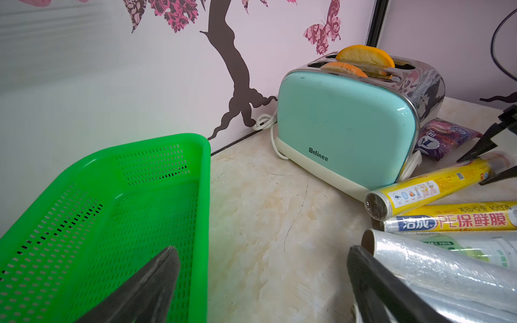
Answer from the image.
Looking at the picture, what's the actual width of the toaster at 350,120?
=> Close to 23.3 cm.
